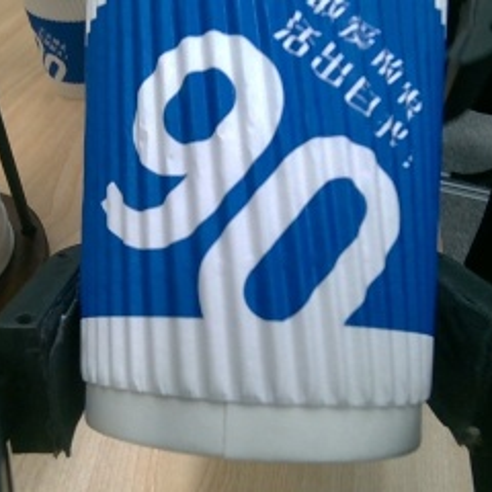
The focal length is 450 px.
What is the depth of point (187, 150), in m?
0.059
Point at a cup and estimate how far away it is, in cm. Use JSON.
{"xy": [265, 124], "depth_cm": 5.7}
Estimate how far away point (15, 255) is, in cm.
24.8
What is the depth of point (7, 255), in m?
0.241
